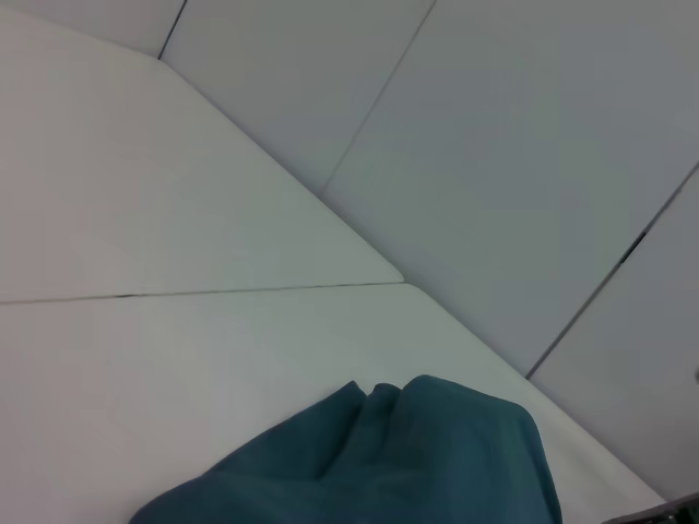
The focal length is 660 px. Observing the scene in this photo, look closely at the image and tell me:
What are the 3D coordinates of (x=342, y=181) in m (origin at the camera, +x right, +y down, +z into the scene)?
(0.001, -0.122, 0.951)

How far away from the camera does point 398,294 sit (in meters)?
0.807

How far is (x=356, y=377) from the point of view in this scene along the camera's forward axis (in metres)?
0.566

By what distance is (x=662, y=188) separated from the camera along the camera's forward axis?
724mm

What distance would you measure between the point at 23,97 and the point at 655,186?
666mm

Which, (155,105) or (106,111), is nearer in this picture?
(106,111)

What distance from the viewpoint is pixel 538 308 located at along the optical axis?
2.621 feet

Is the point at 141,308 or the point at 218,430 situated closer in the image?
the point at 218,430

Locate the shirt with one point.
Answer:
(415, 457)

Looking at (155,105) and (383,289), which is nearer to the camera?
(383,289)

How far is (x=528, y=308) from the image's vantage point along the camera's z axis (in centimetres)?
80.6

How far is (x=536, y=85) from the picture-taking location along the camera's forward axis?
31.25 inches

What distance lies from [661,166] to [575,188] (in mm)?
91

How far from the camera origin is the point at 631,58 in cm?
73.6

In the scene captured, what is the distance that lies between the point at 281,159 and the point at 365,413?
60.5cm

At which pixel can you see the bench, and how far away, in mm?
(165,349), 448 mm

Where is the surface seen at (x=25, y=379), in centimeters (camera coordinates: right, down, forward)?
(-16.8, 6.0, 35.8)

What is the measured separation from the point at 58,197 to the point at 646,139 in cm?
59.6

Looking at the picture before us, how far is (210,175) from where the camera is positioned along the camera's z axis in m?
0.788
